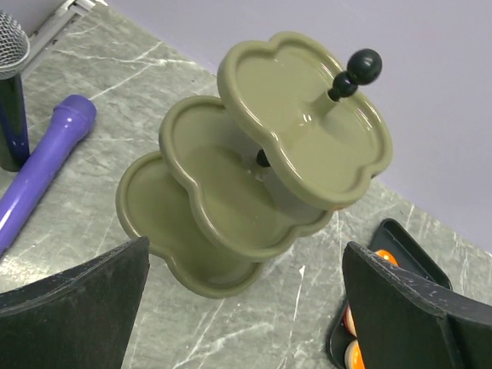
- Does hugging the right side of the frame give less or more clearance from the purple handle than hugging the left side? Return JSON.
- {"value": "more"}
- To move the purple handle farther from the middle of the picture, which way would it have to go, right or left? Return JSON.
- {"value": "left"}
